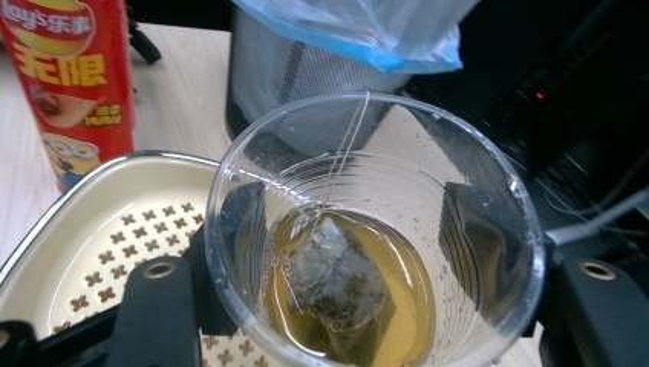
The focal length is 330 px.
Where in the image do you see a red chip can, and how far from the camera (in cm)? (72, 84), 21.0 cm
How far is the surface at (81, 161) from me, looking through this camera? About 25.8 cm.
